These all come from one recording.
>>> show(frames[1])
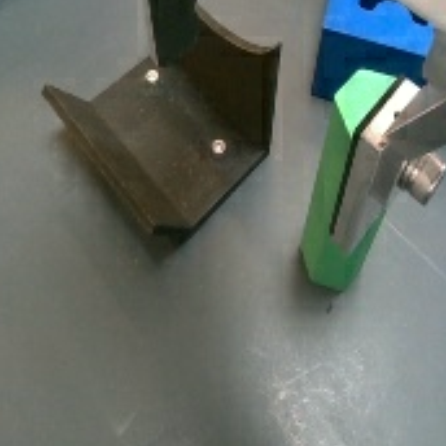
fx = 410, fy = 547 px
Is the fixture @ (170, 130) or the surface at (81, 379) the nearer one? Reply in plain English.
The surface at (81, 379) sits closer.
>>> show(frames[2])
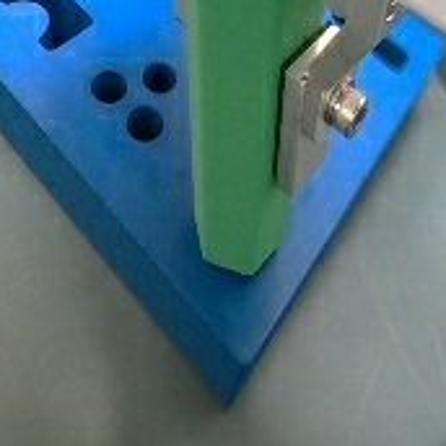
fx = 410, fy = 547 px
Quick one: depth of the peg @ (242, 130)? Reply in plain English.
Depth: 0.12 m.
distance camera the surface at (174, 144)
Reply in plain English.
Depth: 0.20 m.
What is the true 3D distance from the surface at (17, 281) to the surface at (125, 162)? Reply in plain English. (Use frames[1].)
I'd say 0.09 m.
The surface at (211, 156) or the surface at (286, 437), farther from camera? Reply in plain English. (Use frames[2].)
Farther: the surface at (286, 437)
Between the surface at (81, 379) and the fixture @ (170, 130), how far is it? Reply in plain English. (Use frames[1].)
Close to 0.14 m.
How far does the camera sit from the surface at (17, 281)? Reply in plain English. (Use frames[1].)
The depth is 0.25 m.
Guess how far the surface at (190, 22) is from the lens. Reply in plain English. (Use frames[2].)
The camera is 0.11 m from the surface at (190, 22).
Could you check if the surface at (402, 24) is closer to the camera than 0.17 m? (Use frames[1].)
No
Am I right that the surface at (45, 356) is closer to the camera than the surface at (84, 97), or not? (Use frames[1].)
Yes
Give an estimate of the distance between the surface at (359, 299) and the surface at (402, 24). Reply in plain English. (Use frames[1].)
roughly 0.15 m
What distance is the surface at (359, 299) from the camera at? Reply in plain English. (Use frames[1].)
0.25 m from the camera.
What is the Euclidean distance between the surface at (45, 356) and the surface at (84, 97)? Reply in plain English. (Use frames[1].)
~0.16 m
